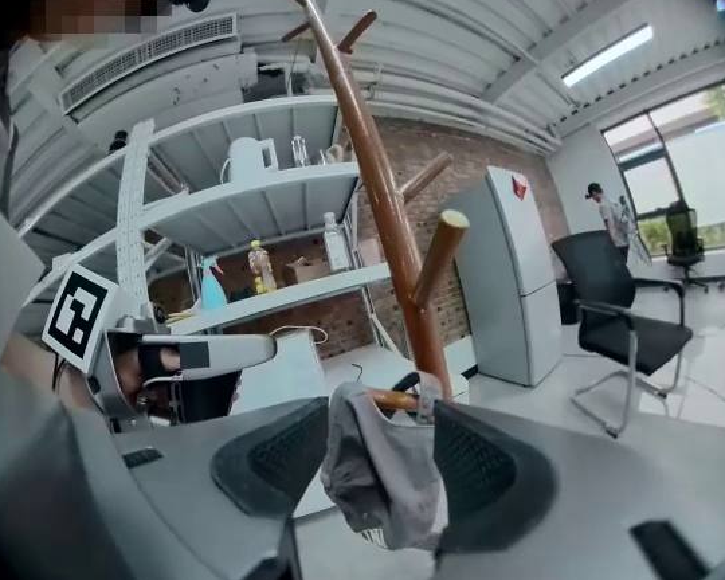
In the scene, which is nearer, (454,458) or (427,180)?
(454,458)

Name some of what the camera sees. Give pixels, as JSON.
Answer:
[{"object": "cloth", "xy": [376, 482]}]

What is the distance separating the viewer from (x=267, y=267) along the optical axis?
69.3cm

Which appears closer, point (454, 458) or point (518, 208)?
point (454, 458)

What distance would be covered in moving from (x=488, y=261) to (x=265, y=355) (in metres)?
1.44

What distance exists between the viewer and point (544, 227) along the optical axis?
2.11 m

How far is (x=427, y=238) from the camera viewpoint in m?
1.58

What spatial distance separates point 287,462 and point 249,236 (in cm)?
125.8

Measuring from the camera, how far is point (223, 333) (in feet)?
3.69

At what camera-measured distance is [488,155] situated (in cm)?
194.9

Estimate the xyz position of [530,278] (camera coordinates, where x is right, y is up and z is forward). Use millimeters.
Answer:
(1056, 88, 1040)

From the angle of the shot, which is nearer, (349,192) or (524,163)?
(349,192)

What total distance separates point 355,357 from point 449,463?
1.09 metres

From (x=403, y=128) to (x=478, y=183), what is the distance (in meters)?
1.07

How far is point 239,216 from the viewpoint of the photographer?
2.701ft

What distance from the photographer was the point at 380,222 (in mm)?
188

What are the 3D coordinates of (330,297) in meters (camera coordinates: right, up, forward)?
(-0.207, -0.047, 1.320)

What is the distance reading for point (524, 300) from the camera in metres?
1.03
